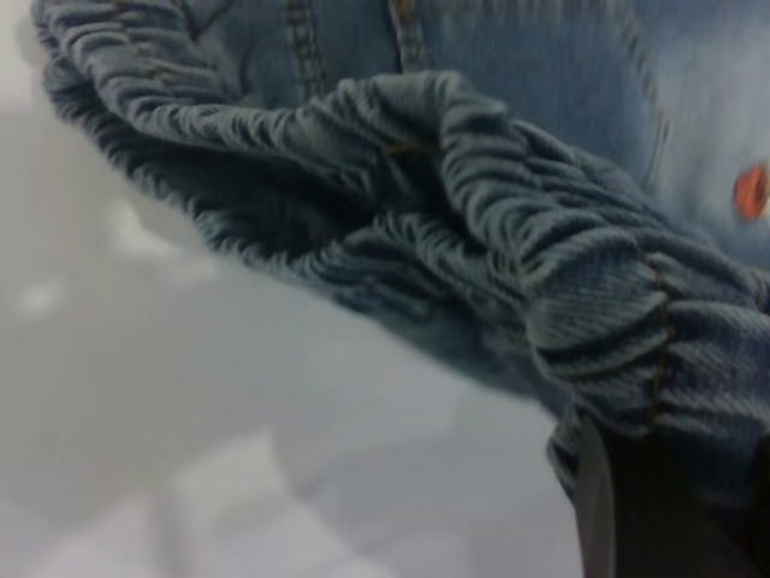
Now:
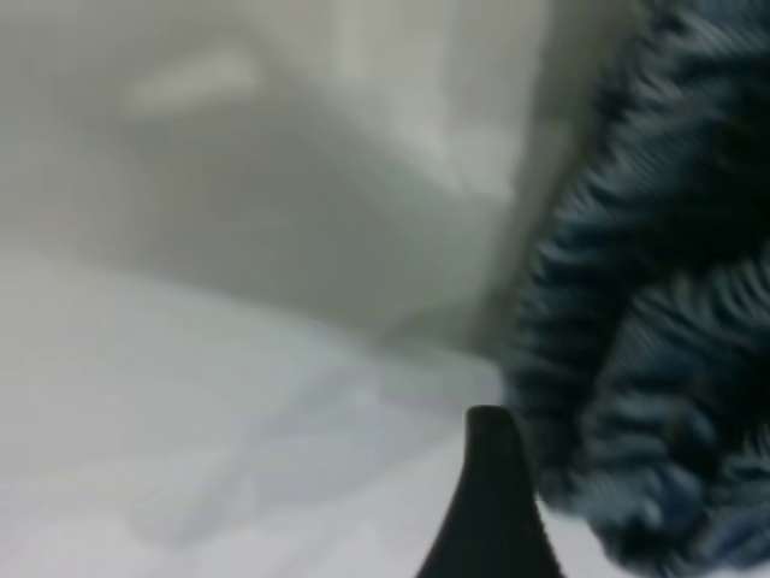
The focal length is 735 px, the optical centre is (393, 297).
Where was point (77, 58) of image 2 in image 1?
out of view
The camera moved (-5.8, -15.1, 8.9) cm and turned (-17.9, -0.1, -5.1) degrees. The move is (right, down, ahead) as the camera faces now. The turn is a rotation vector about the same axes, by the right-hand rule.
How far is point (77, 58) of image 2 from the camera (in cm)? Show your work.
In image 1: out of view, so can't triangulate
Depth ≈ 10.2 cm
